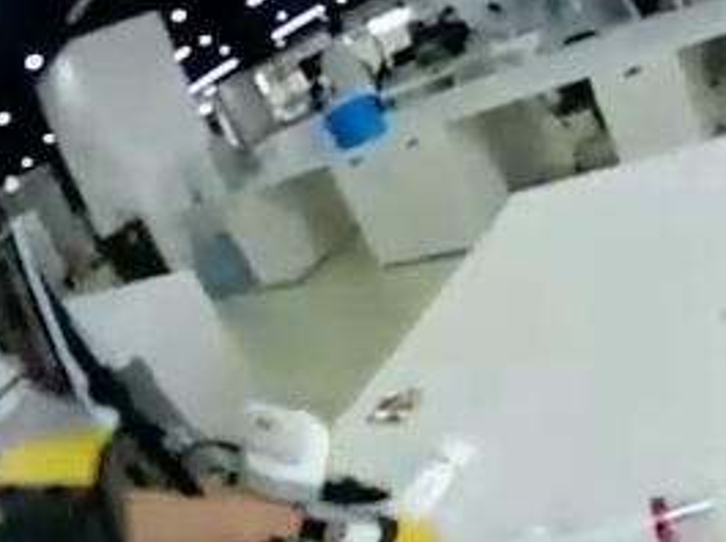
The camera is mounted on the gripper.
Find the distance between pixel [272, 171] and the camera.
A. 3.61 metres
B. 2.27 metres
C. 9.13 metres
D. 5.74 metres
A.
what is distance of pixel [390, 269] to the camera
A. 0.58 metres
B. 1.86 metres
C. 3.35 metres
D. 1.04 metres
C.
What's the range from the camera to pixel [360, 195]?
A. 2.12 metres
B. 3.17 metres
B.
